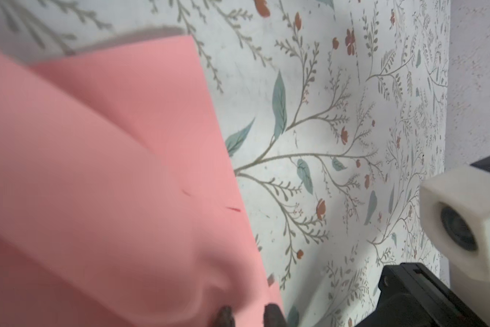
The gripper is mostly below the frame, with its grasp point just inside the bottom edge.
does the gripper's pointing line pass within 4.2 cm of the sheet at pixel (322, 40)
No.
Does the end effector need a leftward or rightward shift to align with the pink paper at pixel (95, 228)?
Left.
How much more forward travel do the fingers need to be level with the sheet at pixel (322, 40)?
9.9 cm.
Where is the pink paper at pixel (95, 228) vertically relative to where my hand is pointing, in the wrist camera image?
Up 4.9 cm.
